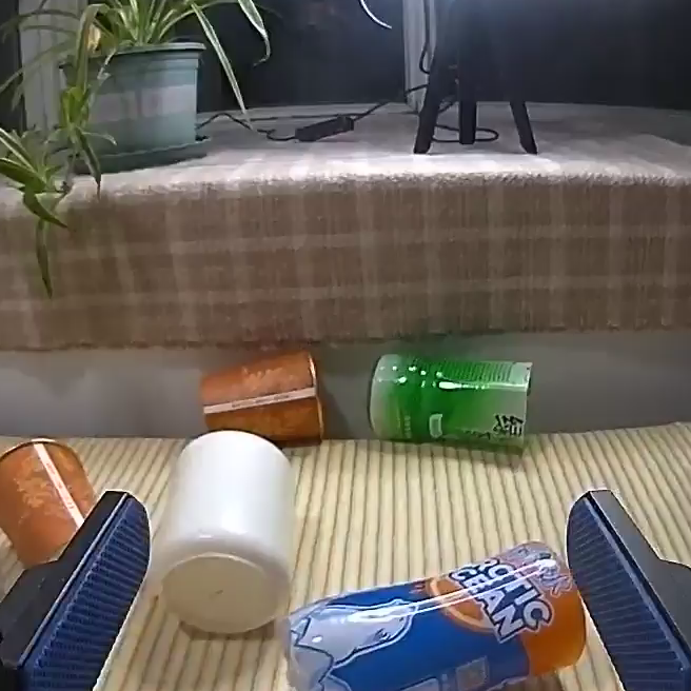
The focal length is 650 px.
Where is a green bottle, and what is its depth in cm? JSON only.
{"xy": [420, 402], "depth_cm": 45.8}
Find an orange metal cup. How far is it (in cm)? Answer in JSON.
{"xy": [40, 497], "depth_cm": 31.9}
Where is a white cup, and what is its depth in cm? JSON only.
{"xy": [221, 549], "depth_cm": 28.2}
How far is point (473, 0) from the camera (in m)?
0.509
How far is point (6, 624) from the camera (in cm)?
7.6
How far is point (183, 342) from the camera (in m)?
0.507
